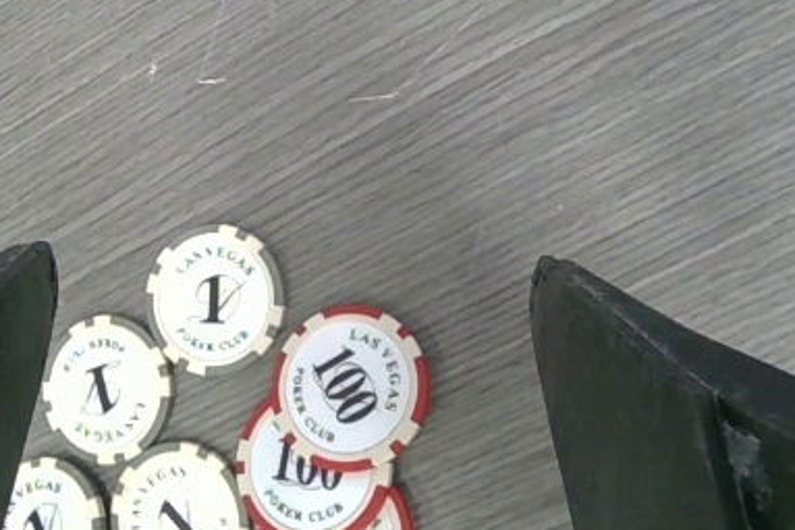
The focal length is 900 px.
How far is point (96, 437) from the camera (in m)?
0.244
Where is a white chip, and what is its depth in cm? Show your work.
Location: (106, 383)
Opposite edges: (64, 437), (153, 338)
Apparent size = sqrt((153 - 64)^2 + (437 - 338)^2) = 133 px
Real size ≈ 3.8 cm
Depth = focal length * real size / apparent size = 900 * 3.8 / 133 = 25.7 cm
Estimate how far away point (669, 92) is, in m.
0.211
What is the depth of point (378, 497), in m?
0.211
